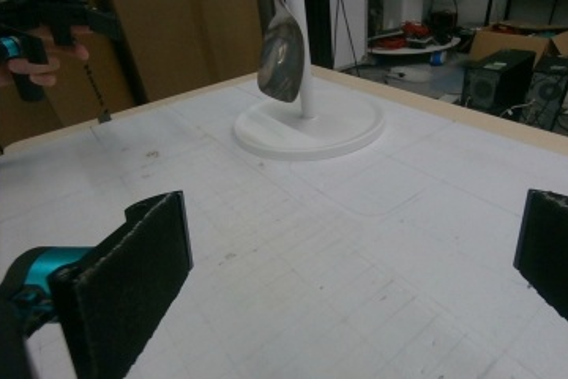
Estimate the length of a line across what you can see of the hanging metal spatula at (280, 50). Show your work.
Actual size ≈ 4.8 cm
Endpoints: (262, 48), (304, 53)
Size in pixels = √((304 − 262)² + (53 − 48)²) = 42 px
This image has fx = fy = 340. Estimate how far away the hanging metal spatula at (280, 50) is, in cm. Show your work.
Distance from the camera = focal length × actual size / size in pixels = 340 × 4.8 / 42 = 38.9 cm
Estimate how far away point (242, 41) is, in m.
2.24
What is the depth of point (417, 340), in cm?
20.8
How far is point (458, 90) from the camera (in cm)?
255.9
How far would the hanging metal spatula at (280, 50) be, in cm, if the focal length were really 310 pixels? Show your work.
Distance from the camera = focal length × actual size / size in pixels = 310 × 4.8 / 42 = 35.4 cm
